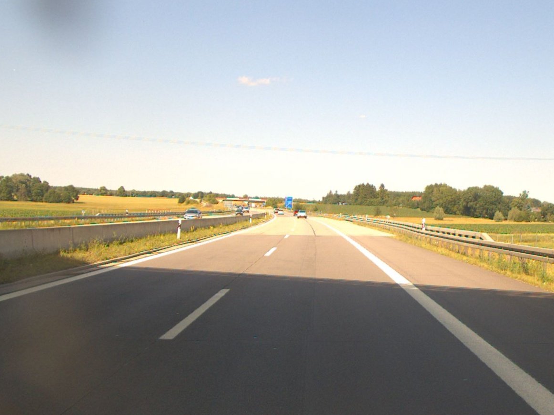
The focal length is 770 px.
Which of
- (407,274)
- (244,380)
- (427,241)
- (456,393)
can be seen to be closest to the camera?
(456,393)

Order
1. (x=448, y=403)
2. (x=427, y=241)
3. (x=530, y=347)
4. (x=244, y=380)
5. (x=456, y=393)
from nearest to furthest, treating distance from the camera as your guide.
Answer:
(x=448, y=403)
(x=456, y=393)
(x=244, y=380)
(x=530, y=347)
(x=427, y=241)

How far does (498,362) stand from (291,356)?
7.08ft

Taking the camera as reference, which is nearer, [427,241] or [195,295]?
[195,295]

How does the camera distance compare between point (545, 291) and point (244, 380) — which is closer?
point (244, 380)

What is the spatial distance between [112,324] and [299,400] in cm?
497

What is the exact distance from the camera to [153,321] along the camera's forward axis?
35.9 feet

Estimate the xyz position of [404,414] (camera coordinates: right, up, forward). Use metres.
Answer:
(0.98, -1.52, 5.86)

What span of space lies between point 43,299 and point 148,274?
17.7 ft

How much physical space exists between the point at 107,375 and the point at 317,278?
1089 centimetres

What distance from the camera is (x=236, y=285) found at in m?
16.3

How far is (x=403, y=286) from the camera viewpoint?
15.8m

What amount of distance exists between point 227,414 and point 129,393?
3.66ft

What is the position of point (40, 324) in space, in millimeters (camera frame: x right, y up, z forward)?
(-3178, -1507, 10658)

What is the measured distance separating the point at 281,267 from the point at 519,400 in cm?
1536

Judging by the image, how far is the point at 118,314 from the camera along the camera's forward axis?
11.9 meters

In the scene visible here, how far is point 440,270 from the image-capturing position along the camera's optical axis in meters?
20.5

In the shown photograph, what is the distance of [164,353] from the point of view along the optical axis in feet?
27.8

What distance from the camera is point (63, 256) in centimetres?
2277

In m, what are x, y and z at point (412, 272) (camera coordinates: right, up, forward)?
(3.49, -1.60, 19.65)

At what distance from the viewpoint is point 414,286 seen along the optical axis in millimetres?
15983

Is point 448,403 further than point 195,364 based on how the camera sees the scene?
No

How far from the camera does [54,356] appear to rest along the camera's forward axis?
828cm
